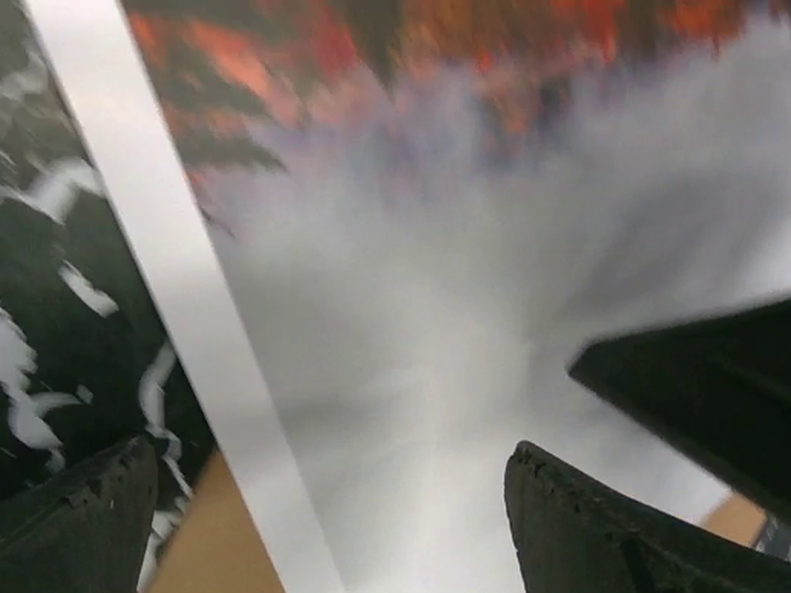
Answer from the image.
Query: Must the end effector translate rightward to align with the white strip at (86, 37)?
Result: No
